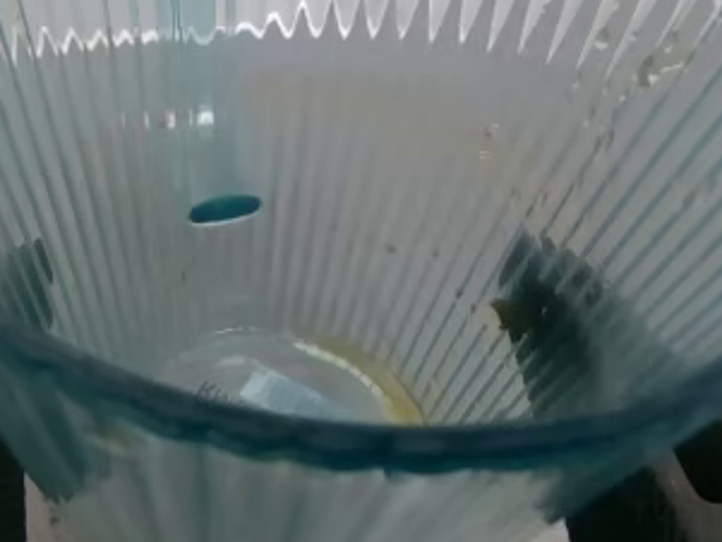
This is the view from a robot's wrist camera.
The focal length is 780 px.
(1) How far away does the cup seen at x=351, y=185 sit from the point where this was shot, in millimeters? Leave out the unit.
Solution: 143
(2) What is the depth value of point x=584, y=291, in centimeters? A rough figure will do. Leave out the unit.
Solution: 11
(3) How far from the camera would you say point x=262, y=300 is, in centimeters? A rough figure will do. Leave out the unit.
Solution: 16
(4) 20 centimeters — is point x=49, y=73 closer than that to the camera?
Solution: yes
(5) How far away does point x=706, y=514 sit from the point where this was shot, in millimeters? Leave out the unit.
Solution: 83
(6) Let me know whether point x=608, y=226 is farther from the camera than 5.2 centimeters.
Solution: yes
